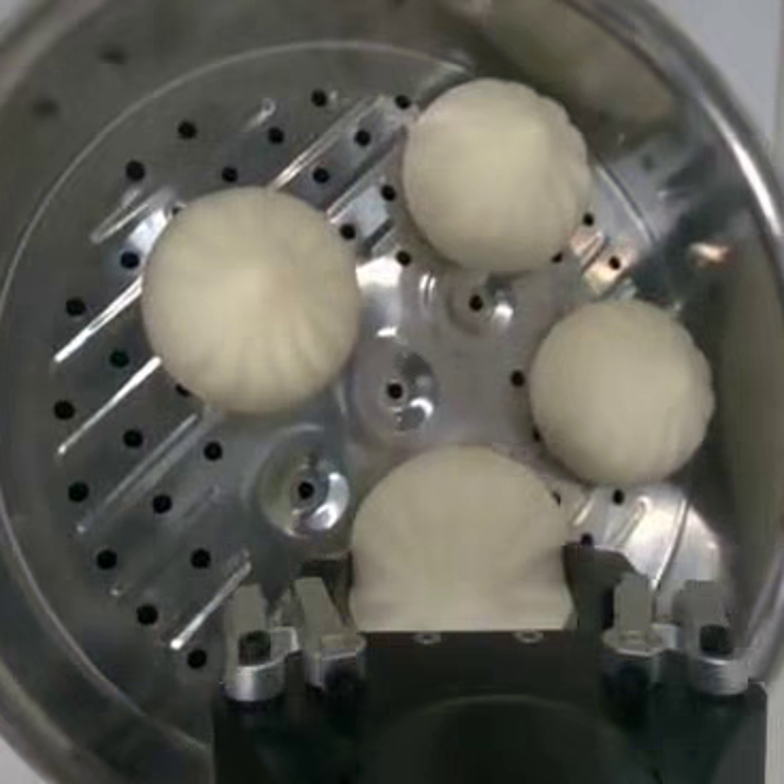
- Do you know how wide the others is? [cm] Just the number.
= 7.1
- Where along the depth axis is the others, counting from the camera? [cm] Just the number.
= 21.2
